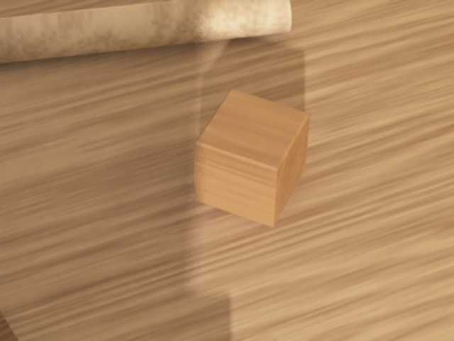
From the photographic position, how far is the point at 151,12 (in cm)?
57.1

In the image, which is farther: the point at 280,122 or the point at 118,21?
the point at 118,21

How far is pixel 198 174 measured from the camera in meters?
0.492

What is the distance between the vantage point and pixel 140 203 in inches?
19.97

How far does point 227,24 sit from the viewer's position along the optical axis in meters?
0.576

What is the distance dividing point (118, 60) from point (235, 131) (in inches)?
5.00

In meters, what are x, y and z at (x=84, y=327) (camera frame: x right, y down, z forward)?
(-0.064, 0.071, 0.457)

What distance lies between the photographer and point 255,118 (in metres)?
0.489

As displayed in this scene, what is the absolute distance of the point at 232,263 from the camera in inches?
18.98

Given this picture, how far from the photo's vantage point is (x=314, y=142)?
0.537 metres

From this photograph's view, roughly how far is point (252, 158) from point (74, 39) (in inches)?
5.94

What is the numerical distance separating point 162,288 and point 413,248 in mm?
123

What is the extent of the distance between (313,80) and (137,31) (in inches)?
4.02

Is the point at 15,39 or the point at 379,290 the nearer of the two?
the point at 379,290

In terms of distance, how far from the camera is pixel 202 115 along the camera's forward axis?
1.806 ft

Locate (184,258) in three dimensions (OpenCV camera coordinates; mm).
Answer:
(-20, 42, 484)

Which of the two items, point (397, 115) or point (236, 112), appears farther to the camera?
point (397, 115)

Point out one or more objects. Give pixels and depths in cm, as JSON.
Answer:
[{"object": "block", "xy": [251, 157], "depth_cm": 47.1}]
